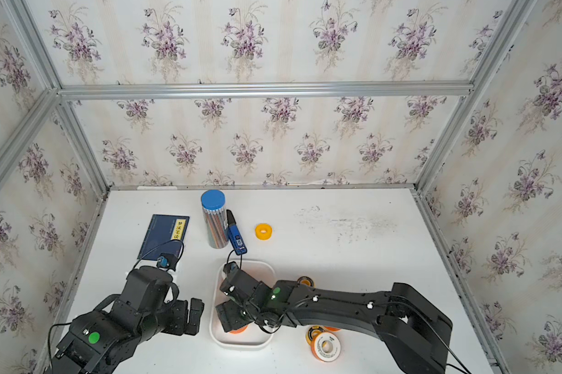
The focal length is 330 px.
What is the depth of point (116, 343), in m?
0.459
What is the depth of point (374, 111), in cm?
106.1
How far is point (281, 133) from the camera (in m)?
1.116
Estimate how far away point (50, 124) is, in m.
0.971
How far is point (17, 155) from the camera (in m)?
0.765
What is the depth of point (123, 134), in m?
1.100
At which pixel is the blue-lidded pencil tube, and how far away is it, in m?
(214, 201), 0.935 m
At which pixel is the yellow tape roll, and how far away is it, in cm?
(263, 231), 109.8 cm
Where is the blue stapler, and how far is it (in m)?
(239, 246), 1.028 m
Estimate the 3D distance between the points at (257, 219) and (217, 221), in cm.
21.0
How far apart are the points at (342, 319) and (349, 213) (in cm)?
68.8
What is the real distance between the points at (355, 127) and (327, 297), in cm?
72.3
